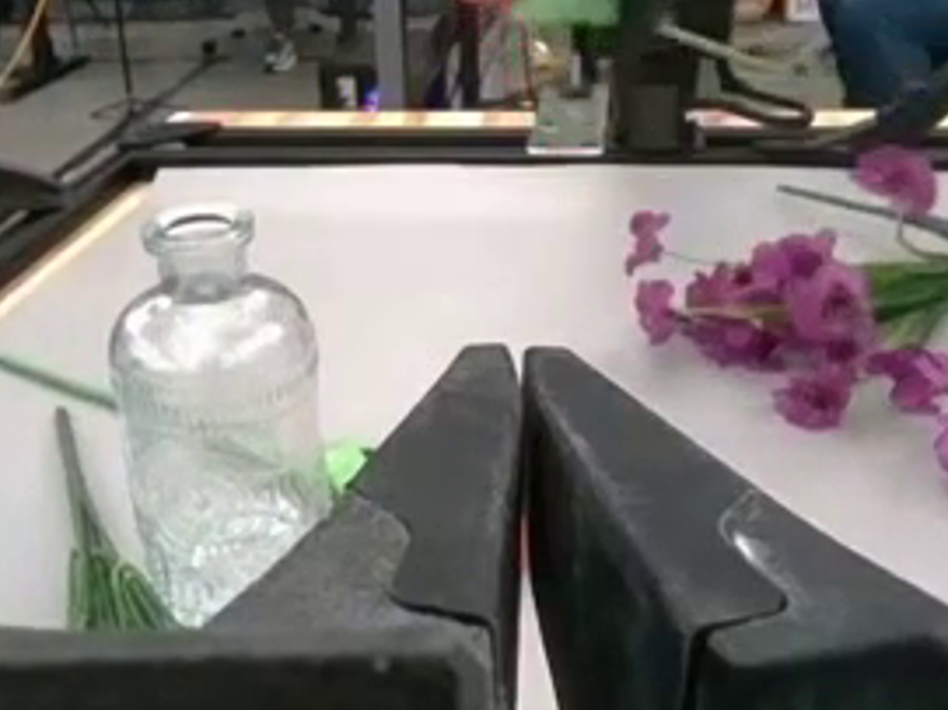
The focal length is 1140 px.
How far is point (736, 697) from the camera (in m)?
0.053
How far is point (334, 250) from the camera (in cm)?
65.4
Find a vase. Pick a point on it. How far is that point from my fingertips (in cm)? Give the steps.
Where the fingertips would meet: at (515, 405), depth ≈ 11.0 cm
Vase: at (215, 438), depth ≈ 34.6 cm
Ahead = object depth − fingertip depth = 34.6 − 11.0 = 23.6 cm
Right of the fingertips ≈ -7.0 cm
Down from the fingertips ≈ 5.2 cm
Straight-line distance = √(ahead² + right² + down²) = √(23.6² + (-7.0)² + 5.2²) = 25.2 cm
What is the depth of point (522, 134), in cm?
82.5
